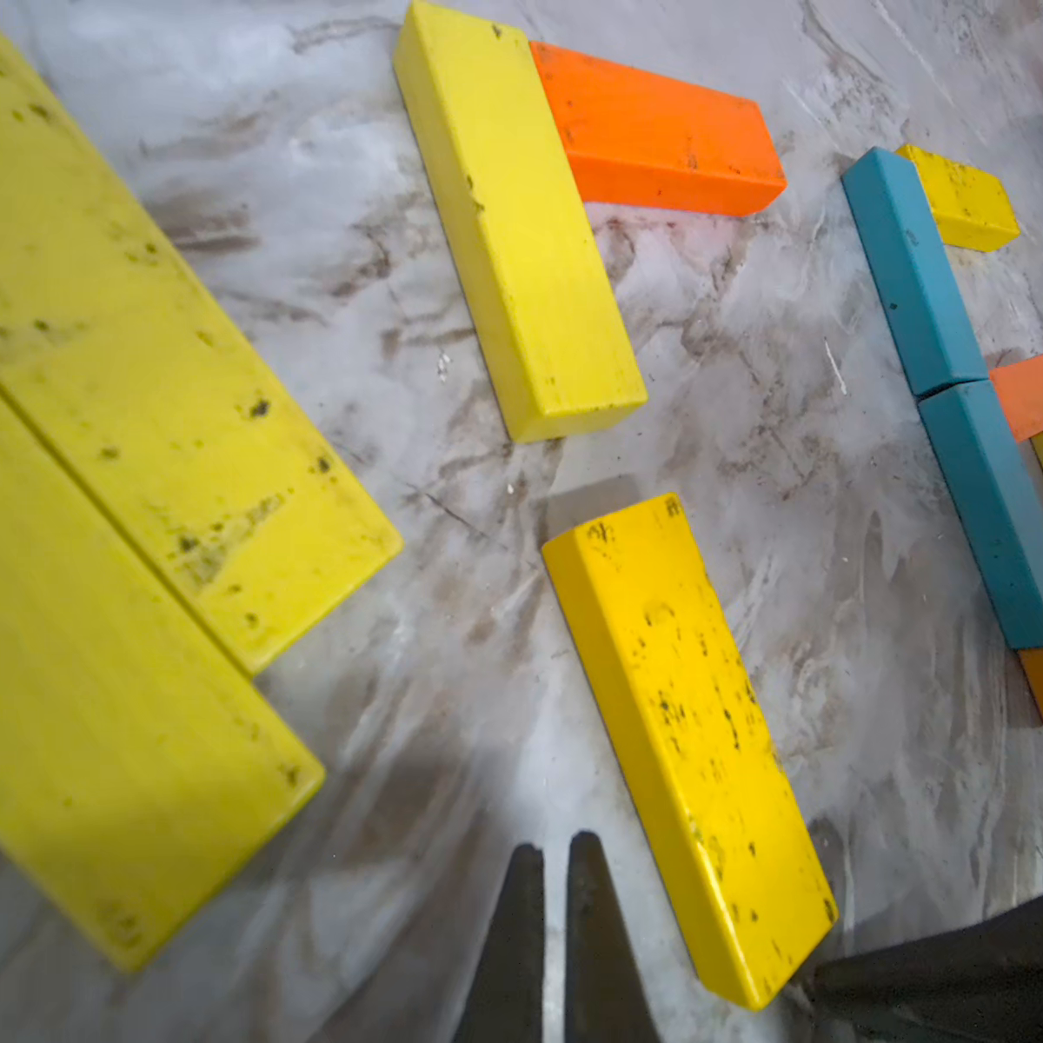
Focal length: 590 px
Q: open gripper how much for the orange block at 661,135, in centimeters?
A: 3.5cm.
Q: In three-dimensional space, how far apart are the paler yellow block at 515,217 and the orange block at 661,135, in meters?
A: 0.063m.
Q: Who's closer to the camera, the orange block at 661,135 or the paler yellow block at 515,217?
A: The paler yellow block.
